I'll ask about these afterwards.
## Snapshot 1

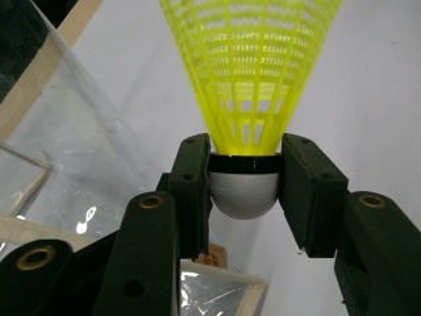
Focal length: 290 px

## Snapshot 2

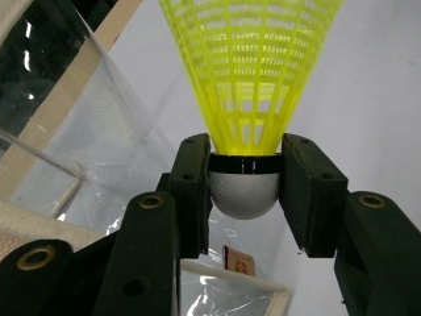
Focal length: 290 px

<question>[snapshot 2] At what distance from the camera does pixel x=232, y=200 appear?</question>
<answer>around 0.099 m</answer>
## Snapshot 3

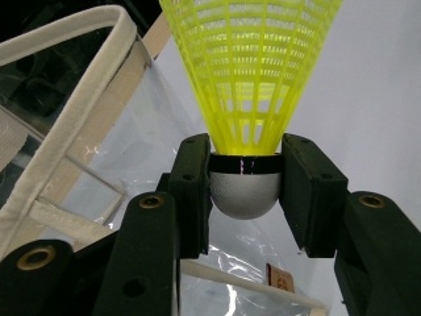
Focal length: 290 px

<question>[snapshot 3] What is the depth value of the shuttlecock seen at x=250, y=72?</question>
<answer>around 0.087 m</answer>
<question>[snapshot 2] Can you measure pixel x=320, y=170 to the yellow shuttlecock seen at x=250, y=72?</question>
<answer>around 0.036 m</answer>
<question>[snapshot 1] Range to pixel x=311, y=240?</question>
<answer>around 0.080 m</answer>
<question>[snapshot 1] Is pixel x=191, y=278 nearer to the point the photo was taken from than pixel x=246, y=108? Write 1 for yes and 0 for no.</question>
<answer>0</answer>
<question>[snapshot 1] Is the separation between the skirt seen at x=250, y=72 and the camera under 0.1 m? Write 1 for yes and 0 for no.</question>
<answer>1</answer>
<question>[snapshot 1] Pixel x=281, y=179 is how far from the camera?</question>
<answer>around 0.101 m</answer>
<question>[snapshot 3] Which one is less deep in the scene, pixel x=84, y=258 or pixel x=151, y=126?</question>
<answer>pixel x=84, y=258</answer>
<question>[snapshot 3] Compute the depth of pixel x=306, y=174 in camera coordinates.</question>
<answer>around 0.079 m</answer>
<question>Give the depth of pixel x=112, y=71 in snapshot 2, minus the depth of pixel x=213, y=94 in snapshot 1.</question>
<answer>0.302 m</answer>
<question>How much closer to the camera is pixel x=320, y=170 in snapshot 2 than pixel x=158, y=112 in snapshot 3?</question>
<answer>0.307 m</answer>
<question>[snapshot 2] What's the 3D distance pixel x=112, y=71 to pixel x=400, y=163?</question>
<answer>around 0.356 m</answer>
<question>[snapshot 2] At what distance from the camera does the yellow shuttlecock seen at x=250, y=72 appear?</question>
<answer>around 0.087 m</answer>
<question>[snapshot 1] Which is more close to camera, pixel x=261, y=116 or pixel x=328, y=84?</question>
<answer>pixel x=261, y=116</answer>
